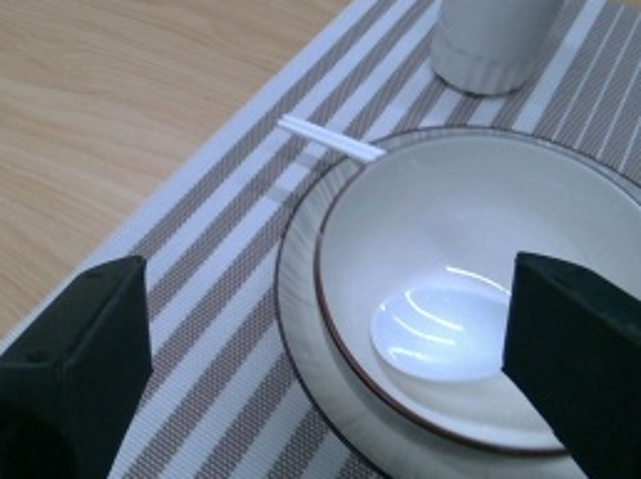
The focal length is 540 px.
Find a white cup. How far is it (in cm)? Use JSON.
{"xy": [470, 58], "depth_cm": 30.5}
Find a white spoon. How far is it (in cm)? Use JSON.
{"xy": [438, 326], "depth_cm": 20.7}
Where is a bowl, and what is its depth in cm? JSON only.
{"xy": [475, 194], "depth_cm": 21.6}
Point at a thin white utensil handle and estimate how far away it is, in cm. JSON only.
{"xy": [354, 147], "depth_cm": 25.2}
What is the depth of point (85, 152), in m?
0.301
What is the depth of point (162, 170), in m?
0.294
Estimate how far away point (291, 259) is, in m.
0.225
